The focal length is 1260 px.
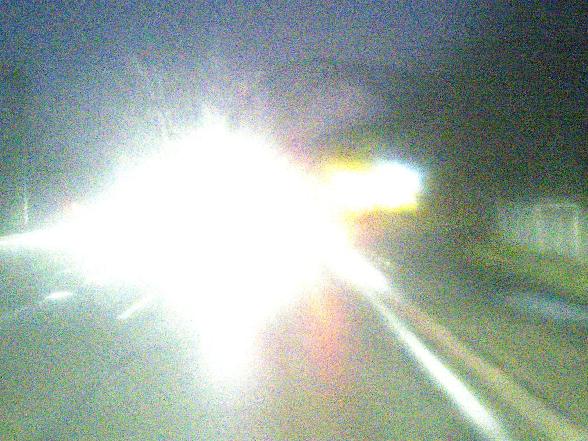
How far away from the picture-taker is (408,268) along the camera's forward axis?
6297cm

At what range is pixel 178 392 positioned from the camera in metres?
10.2

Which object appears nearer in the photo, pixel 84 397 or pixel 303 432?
pixel 303 432

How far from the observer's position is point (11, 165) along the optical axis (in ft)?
136

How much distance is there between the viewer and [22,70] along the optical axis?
1617 inches

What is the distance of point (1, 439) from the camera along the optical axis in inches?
328

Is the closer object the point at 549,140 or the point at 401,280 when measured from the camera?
the point at 549,140

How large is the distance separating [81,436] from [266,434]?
1.23m

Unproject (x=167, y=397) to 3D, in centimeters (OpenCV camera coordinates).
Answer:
(-100, 140, 999)

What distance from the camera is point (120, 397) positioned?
9847 millimetres

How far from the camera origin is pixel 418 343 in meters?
13.5

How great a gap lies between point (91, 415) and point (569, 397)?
3.45 metres

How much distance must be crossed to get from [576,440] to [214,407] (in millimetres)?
2992

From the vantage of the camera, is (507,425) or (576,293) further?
(576,293)

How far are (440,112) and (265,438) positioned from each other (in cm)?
5560

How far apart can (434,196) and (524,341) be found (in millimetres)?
59166

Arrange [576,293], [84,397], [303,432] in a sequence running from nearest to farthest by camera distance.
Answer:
[303,432]
[84,397]
[576,293]

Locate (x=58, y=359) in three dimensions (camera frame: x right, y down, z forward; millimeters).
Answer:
(-2372, 1386, 12660)

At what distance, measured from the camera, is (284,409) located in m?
9.26

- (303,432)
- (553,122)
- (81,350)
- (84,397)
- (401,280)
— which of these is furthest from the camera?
(401,280)

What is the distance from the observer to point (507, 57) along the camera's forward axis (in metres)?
33.5

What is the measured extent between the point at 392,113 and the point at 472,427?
55.2m

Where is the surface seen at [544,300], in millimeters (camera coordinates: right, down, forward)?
(3394, 1081, 17064)
